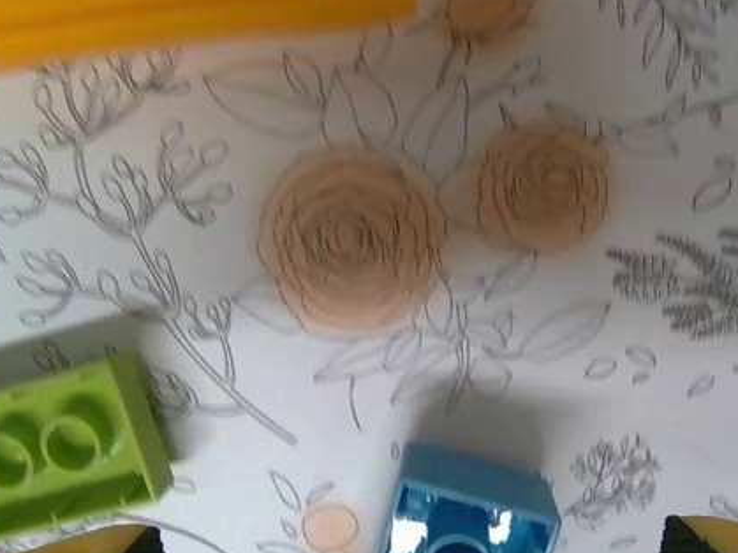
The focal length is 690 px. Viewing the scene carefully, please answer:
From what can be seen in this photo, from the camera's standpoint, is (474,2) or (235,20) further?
(474,2)

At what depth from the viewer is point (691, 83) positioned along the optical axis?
0.13 m

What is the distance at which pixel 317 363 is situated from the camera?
15.0 centimetres

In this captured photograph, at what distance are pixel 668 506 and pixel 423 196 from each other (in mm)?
86

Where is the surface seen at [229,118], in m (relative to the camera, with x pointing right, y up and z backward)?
(-0.029, 0.033, -0.146)

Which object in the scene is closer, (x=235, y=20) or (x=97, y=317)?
(x=235, y=20)

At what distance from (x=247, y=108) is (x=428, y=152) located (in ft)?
0.13

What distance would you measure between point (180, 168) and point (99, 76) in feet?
0.08

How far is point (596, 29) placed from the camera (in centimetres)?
13.4

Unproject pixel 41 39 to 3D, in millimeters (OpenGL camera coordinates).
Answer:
(-53, 39, -115)

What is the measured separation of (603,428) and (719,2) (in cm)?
8.9

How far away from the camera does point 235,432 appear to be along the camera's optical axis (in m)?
0.15

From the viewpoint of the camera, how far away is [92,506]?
5.80 inches

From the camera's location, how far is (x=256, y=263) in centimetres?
14.9

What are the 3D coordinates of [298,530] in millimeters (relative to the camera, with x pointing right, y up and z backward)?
(-16, -58, -156)

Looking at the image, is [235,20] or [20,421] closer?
[235,20]

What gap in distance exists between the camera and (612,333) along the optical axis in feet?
0.47

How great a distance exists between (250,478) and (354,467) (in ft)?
0.08

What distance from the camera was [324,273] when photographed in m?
0.15

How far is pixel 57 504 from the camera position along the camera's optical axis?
0.15 meters
